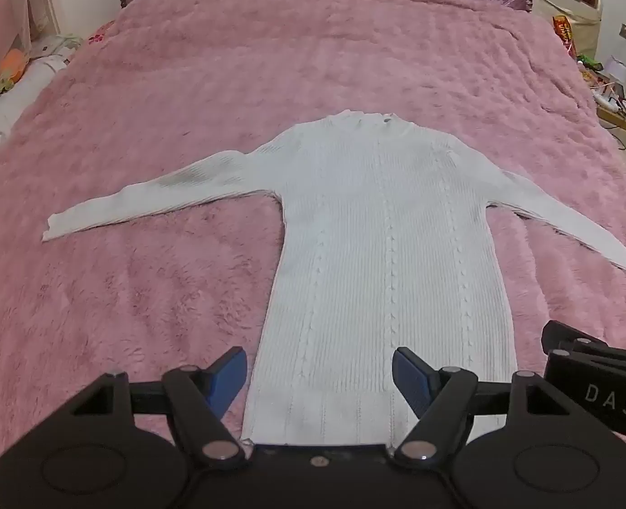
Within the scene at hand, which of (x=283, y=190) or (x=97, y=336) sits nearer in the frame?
(x=97, y=336)

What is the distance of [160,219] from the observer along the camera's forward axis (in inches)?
19.71

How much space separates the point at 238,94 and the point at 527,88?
0.884 meters

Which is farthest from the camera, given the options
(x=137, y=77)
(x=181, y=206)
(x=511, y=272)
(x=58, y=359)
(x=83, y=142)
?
(x=137, y=77)

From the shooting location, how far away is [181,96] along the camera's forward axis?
75.2 centimetres

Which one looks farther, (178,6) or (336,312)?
(178,6)

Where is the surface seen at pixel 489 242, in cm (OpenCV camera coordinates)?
(26.7, -2.1, 46.5)

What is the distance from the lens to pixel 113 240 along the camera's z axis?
0.476 m

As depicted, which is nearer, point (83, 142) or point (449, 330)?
point (449, 330)

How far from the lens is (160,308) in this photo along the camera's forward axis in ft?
1.332

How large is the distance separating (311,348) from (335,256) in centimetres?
13.0

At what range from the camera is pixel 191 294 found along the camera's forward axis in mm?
418

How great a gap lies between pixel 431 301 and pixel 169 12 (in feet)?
4.574

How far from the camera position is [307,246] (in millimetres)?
458

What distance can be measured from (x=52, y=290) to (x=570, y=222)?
0.894 meters

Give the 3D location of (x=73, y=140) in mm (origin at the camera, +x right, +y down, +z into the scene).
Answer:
(-615, -300, 678)

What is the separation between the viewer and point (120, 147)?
63.5cm

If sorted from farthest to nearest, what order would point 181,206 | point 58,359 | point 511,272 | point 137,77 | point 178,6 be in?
point 178,6
point 137,77
point 181,206
point 511,272
point 58,359

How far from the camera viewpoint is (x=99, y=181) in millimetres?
569

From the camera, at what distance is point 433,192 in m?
0.529

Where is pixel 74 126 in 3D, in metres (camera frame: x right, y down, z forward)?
(-0.661, -0.363, 0.722)

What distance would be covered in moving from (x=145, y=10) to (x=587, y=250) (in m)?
1.641

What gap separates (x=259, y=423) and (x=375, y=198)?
0.358 meters
